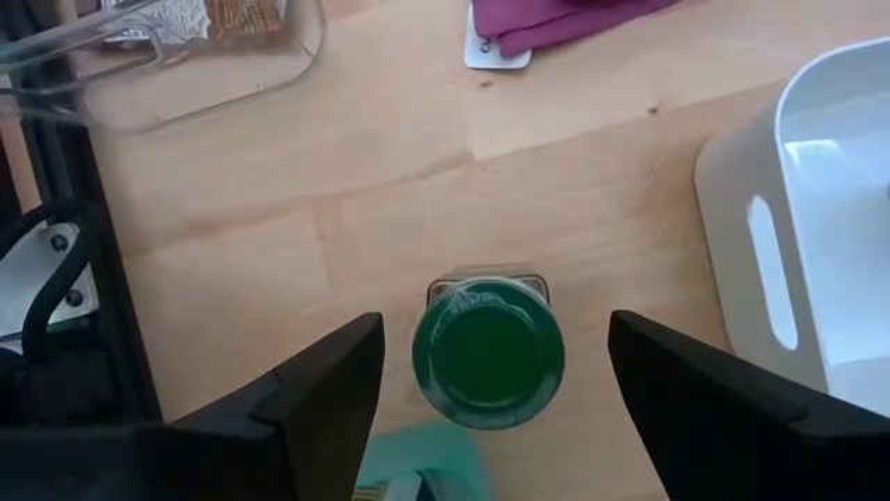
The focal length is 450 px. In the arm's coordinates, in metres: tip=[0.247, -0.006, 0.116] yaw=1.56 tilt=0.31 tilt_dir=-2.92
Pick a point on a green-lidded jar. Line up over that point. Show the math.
Green-lidded jar: pixel (487, 354)
Where the gripper would land: (489, 316)
Offset right in the picture ≈ -0.001 m
Offset up in the picture ≈ -0.011 m
Picture right, in the arm's axes = (cos(yaw), sin(yaw)) = (cos(1.56), sin(1.56)) = (0.011, 1.000)
Picture up, in the arm's axes = (-sin(yaw), cos(yaw)) = (-1.000, 0.011)
Move = offset right · picture right + offset up · picture up = -0.001 · (0.011, 1.000) + (-0.011) · (-1.000, 0.011) = (0.011, -0.001) m
Goal = tip + move = (0.247, -0.006) + (0.011, -0.001) = (0.258, -0.007) m
Length of the move = √(0.011² + (-0.001)²) = 0.011 m
Already lined up (within 0.02 m)? 0.011 < 0.02, so yes
